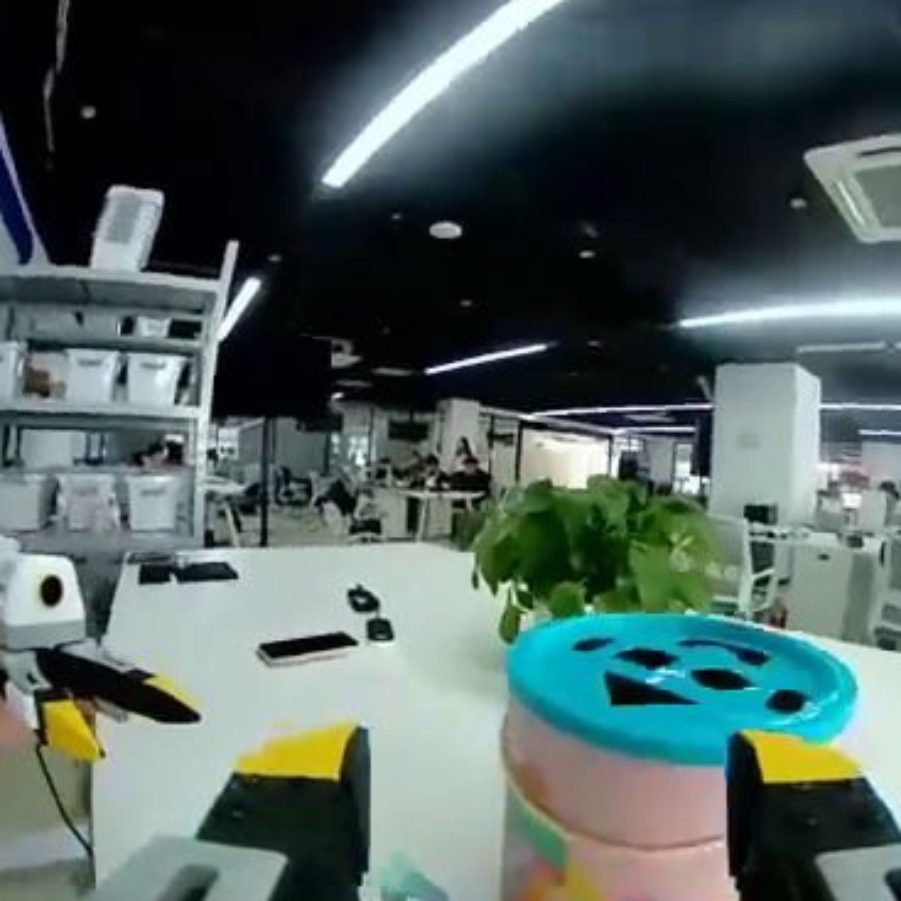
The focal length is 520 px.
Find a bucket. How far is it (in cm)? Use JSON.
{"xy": [612, 887], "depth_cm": 19.4}
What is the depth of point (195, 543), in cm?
181.0
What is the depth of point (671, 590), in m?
0.620
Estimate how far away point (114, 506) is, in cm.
166.4
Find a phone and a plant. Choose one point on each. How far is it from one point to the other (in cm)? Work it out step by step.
Phone: pixel (303, 644), depth ≈ 75.0 cm
Plant: pixel (600, 548), depth ≈ 64.7 cm
Difference across the image ≈ 48.3 cm
Depth difference = 75.0 - 64.7 = 10.3 cm
Distance = sqrt(difference across the image^2 + depth difference^2) = sqrt(48.3^2 + 10.3^2) = 49.4 cm
